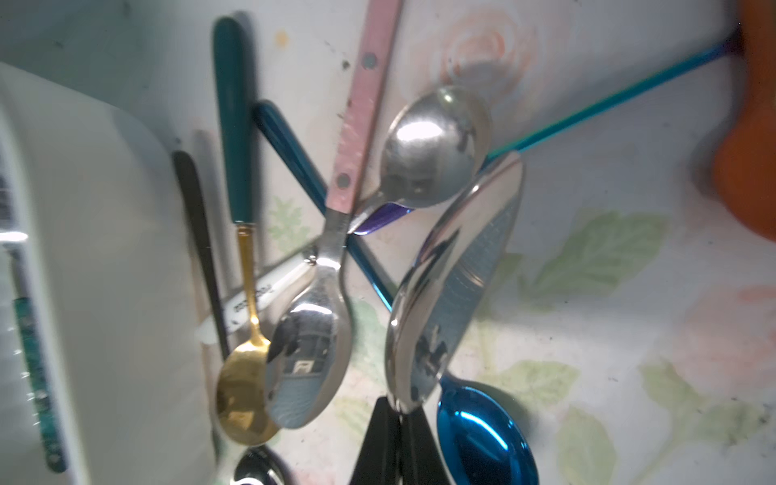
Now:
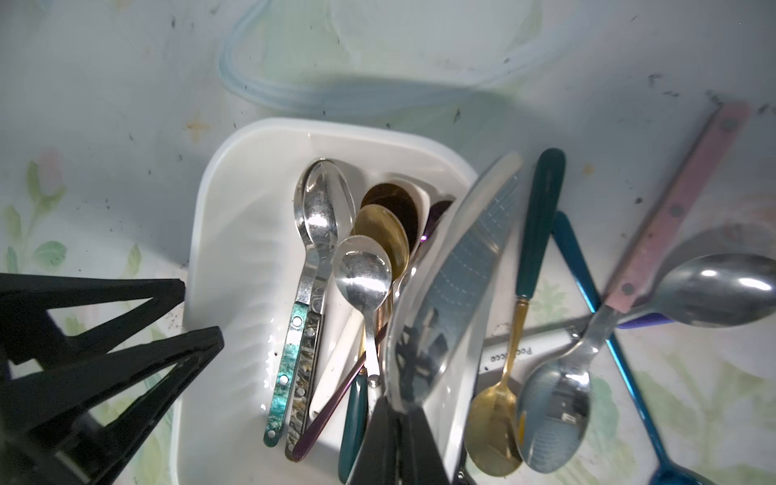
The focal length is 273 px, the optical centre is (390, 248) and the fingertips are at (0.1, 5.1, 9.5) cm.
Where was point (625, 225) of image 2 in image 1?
[339, 101]
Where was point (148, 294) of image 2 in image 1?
out of view
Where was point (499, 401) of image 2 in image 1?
[255, 358]
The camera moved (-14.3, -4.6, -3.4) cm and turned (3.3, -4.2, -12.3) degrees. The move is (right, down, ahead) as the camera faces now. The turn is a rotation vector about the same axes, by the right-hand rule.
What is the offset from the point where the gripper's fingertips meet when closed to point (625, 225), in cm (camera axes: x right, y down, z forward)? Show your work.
Match in image 1: (339, 101)
Lens distortion: small
Corrected for the turn = (339, 101) rotated by (-3.3, 4.2, 12.3) degrees = (390, 116)
Shift in x = 390 - 625 = -235 px
Pixels from centre = 390 - 390 = 0 px
Depth = (focal length * move right - pixels from centre * move ahead) / shift = (273 * (-14.3) - 0 * (-3.4)) / (-235) = (-3903.9 - 0) / (-235) = -3903.9 / (-235) = 16.6 cm
Right of the camera = (x - centre x) * depth / focal length = (625 - 390) * 16.6 / 273 = 14.3 cm
Down from the camera = (y - centre y) * depth / focal length = (225 - 248) * 16.6 / 273 = -1.4 cm
Offset = (right, down, depth) - fingertips = (14.3, -1.4, 16.6) - (0.1, 5.1, 9.5) = (14.2, -6.5, 7.1) cm
Between the fingers? no
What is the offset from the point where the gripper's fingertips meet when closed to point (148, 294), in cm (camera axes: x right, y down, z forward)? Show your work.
Match in image 1: out of view, so can't triangulate
Depth by eye ≈ 18.0 cm
Right of the camera ≈ -16.0 cm
Down from the camera ≈ 2.8 cm
Offset = (right, down, depth) - fingertips = (-16.0, 2.8, 18.0) - (0.1, 5.1, 9.5) = (-16.1, -2.3, 8.5) cm
Between the fingers? no
